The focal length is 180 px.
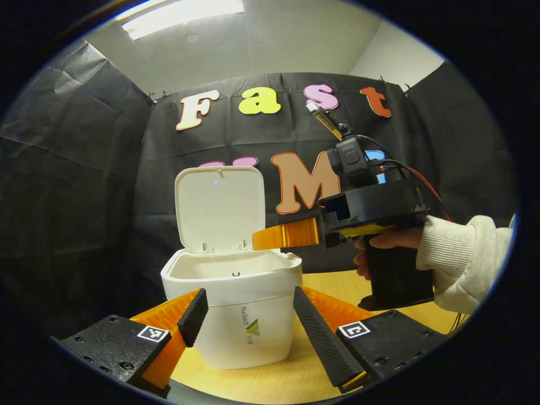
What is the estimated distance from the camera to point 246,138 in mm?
802

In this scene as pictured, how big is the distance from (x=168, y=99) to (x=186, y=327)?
129.3cm

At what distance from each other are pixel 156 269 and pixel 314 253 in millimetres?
881

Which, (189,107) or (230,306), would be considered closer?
(230,306)

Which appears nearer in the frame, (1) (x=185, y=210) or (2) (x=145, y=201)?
(1) (x=185, y=210)

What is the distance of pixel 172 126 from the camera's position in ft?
2.70

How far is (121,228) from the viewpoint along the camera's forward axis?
654 millimetres

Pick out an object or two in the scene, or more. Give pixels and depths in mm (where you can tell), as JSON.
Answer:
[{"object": "light sleeve", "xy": [456, 261]}, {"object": "white garbage bin", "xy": [231, 320], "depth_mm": 185}]

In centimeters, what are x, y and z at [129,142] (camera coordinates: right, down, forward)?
(-74.6, -37.7, 68.5)

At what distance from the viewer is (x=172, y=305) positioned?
3.71 inches

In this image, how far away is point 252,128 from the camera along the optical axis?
0.80m

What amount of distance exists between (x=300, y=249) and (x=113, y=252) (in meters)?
0.91

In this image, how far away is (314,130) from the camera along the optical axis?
776 millimetres

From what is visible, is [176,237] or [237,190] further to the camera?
[176,237]

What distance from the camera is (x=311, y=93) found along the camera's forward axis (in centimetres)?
77.7

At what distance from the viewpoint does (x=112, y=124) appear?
1.694ft

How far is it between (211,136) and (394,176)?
37.19 inches

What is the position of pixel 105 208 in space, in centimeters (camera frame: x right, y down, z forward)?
(-72.7, 2.9, 54.1)
